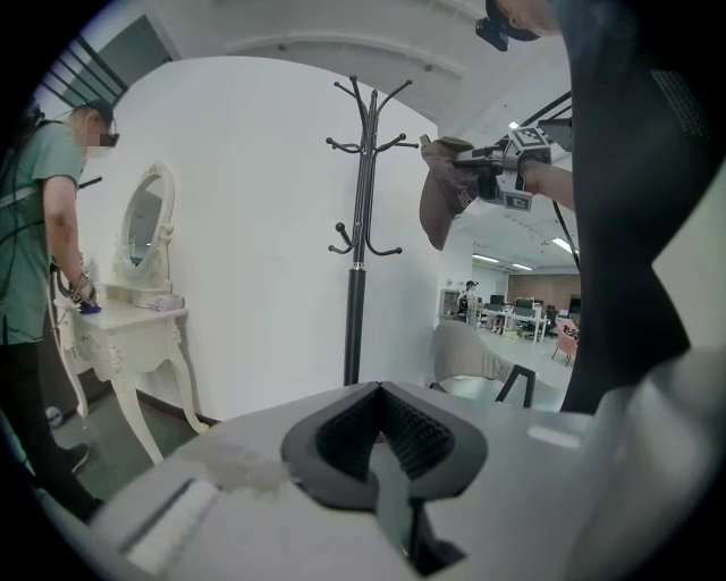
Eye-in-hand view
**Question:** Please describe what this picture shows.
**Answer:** A wide-angle view from a gripper shows a black coat rack against a white wall, with a person at an ornate white dressing table on the left and another person holding up a cap on the right.

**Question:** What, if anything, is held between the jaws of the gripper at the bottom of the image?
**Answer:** Nothing; the jaws are empty.

**Question:** Estimate how far from the lens the stand at (361, 228) is. Give it in mm. No need to be exact. Format: JSON
**Answer:** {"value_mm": 433}

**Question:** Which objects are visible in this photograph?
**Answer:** A black coat rack, a white dressing table with an oval mirror, a chair, caps, a black gripper and several people are visible.

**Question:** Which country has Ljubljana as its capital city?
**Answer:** Ljubljana is the capital city of Slovenia.

**Question:** Say whether the cap at (442, 192) is located less than 700 millimetres from the camera that shot this. Format: JSON
**Answer:** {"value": true}

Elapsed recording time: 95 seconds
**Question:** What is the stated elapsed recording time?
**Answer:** 95 seconds

